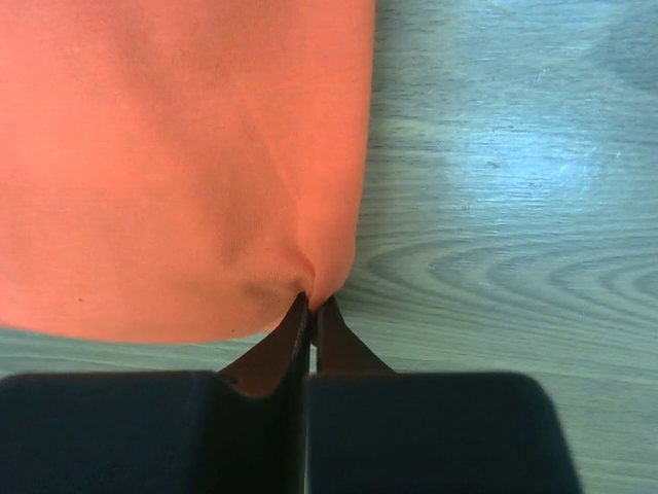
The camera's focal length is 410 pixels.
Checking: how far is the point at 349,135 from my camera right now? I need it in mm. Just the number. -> 113
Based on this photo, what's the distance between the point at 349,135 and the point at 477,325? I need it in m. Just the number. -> 0.085
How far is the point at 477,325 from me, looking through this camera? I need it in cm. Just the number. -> 14.8
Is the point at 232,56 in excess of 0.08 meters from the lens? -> yes
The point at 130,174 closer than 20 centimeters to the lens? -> yes
